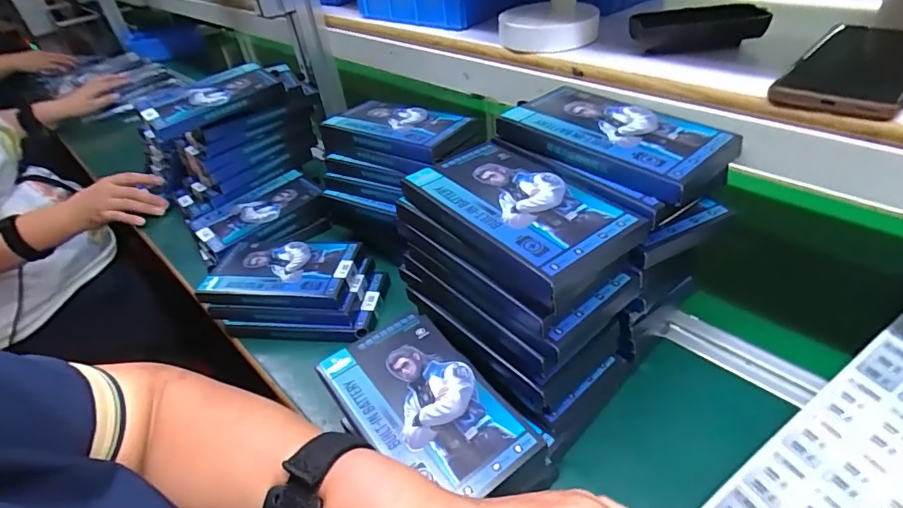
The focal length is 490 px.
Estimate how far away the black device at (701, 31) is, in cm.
44.4
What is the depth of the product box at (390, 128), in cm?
57.4
